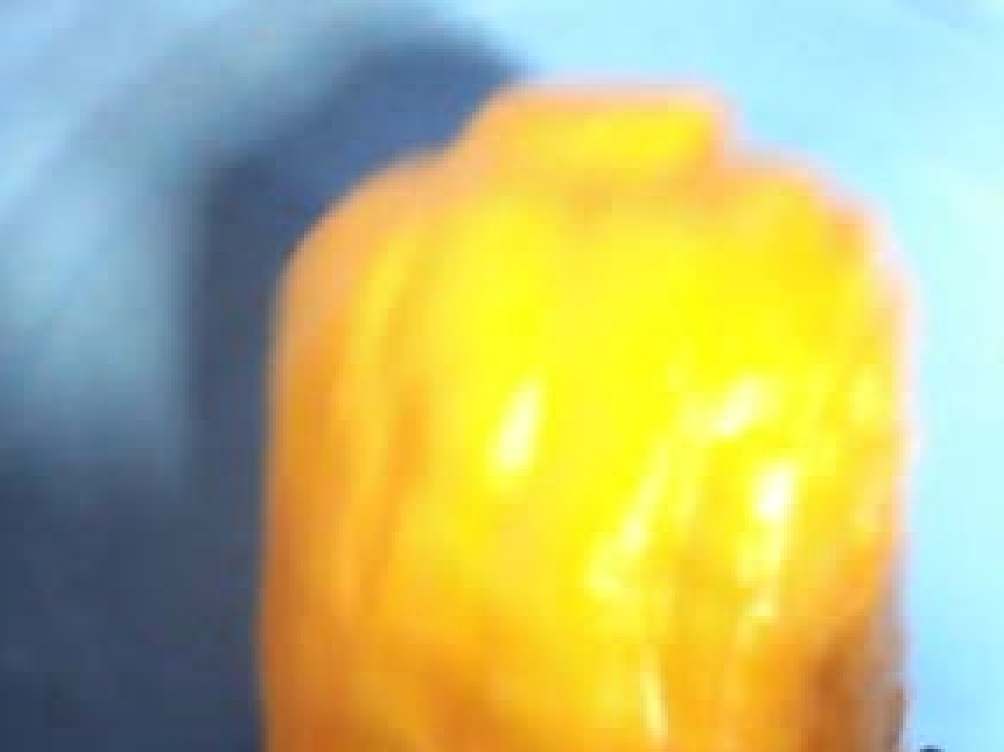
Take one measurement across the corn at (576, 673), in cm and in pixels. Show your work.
Physical size ≈ 4.6 cm
Opposite edges: (264, 673), (900, 673)
Size in the image = 900 - 264 = 636 px
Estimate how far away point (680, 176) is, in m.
0.115
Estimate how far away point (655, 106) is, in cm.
12.2
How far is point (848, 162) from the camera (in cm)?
16.2
